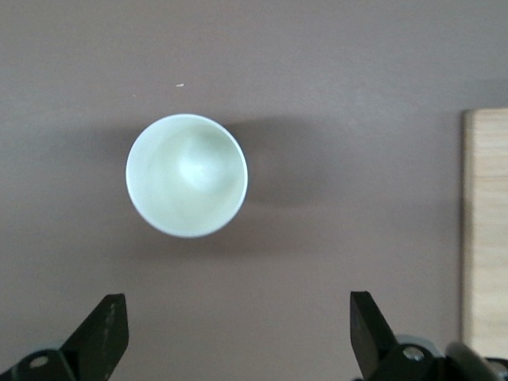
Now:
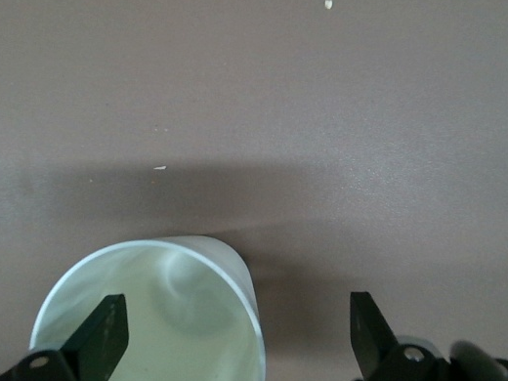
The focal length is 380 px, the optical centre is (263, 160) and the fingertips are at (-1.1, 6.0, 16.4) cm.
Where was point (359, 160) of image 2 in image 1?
[310, 76]
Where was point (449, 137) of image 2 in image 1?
[370, 58]
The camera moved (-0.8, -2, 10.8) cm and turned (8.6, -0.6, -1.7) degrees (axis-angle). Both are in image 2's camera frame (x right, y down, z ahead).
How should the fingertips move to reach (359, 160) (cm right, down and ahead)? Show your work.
Same point in image 1: (310, 76)
Lens distortion: small
With the camera's turn undone = (310, 76) rotated by (-8.6, 0.6, 1.7) degrees = (315, 136)
Shift in x = 315 - 359 = -44 px
Pixels from centre = 315 - 263 = 52 px
Depth = (focal length * move right - pixels from centre * move ahead) / shift = (380 * (-0.8) - 52 * 10.8) / (-44) = (-304 - 561.6) / (-44) = -865.6 / (-44) = 19.7 cm
Right of the camera = (x - centre x) * depth / focal length = (359 - 263) * 19.7 / 380 = 5.0 cm
Down from the camera = (y - centre y) * depth / focal length = (160 - 160) * 19.7 / 380 = 0.0 cm
Offset = (right, down, depth) - fingertips = (5.0, 0.0, 19.7) - (-1.1, 6.0, 16.4) = (6.1, -6.0, 3.3) cm
Between the fingers? no
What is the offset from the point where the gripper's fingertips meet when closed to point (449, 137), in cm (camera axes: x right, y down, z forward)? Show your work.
Same point in image 1: (370, 58)
Lens distortion: small
With the camera's turn undone = (370, 58) rotated by (-8.6, 0.6, 1.7) degrees = (373, 120)
Shift in x = 373 - 449 = -76 px
Pixels from centre = 373 - 263 = 110 px
Depth = (focal length * move right - pixels from centre * move ahead) / shift = (380 * (-0.8) - 110 * 10.8) / (-76) = (-304 - 1188) / (-76) = -1492 / (-76) = 19.6 cm
Right of the camera = (x - centre x) * depth / focal length = (449 - 263) * 19.6 / 380 = 9.6 cm
Down from the camera = (y - centre y) * depth / focal length = (137 - 160) * 19.6 / 380 = -1.2 cm
Offset = (right, down, depth) - fingertips = (9.6, -1.2, 19.6) - (-1.1, 6.0, 16.4) = (10.7, -7.2, 3.2) cm
Between the fingers? no
